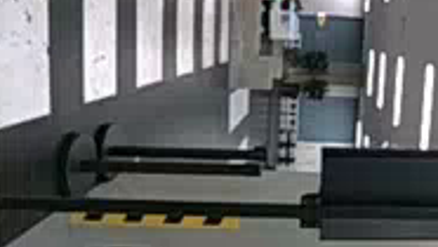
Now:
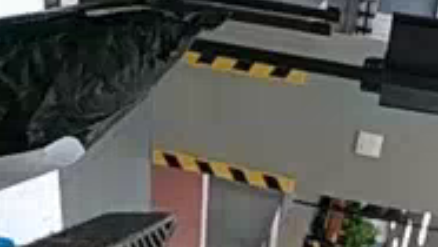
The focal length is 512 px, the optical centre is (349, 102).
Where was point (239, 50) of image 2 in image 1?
[169, 205]
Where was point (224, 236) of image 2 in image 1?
out of view
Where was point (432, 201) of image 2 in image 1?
out of view
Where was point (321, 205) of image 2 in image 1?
out of view
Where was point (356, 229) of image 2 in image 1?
out of view
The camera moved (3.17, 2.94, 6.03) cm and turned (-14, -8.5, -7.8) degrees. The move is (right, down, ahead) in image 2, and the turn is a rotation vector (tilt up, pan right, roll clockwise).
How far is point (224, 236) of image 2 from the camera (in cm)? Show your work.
In image 1: out of view, so can't triangulate
Estimated depth ≈ 447.9 cm
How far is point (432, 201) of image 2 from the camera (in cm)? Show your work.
In image 1: out of view, so can't triangulate
Estimated depth ≈ 257.6 cm
